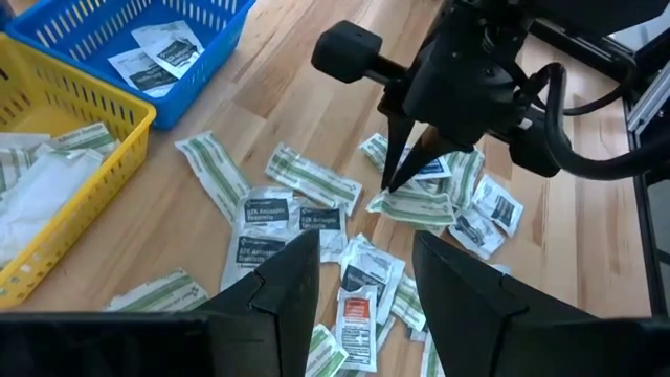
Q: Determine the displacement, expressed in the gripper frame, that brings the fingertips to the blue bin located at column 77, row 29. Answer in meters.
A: Left 0.216 metres, up 0.085 metres, forward 0.196 metres
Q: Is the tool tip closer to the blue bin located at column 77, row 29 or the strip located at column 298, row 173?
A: The strip
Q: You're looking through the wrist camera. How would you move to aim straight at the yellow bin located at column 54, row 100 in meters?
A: Left 0.224 metres, up 0.034 metres
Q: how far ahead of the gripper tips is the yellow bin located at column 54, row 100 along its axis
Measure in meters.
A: 0.165 metres
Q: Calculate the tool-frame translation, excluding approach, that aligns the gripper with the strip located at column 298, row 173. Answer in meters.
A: Left 0.045 metres, down 0.033 metres
